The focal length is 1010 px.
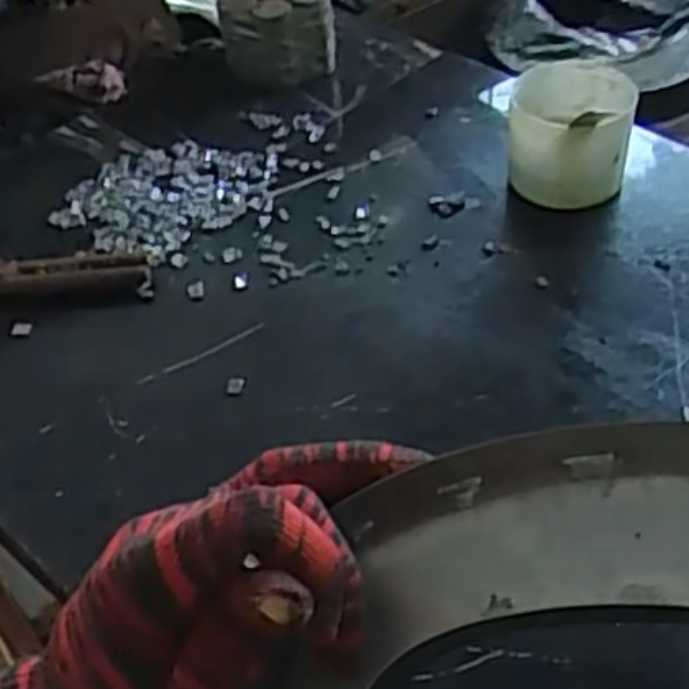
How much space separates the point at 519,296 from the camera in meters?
0.504

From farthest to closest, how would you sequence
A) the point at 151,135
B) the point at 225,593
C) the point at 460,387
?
the point at 151,135 > the point at 460,387 > the point at 225,593

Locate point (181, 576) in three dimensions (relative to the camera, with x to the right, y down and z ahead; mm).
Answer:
(-47, 67, 294)

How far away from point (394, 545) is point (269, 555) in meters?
0.084

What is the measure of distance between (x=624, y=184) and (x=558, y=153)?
0.150 feet

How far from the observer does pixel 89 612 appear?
0.302m

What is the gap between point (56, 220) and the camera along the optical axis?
573mm

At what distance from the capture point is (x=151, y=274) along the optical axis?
0.529 meters

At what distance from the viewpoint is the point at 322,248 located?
542mm

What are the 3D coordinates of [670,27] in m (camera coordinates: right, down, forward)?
(0.416, -0.405, 1.298)

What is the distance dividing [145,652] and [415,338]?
0.231 metres

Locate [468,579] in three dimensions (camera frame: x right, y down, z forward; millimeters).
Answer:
(42, 81, 343)

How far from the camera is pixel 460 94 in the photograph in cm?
63.2

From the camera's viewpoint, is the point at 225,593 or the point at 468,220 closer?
the point at 225,593

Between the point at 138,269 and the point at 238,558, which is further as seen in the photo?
the point at 138,269

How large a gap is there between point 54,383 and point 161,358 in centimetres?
5.1

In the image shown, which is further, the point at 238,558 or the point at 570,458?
the point at 570,458

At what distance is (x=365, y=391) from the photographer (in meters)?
0.465

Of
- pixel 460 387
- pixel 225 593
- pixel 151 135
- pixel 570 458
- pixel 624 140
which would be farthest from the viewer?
pixel 151 135

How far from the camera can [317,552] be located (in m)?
0.296

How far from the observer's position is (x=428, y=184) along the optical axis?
0.572m

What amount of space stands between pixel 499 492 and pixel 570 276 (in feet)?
0.606

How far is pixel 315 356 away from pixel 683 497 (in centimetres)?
20.0
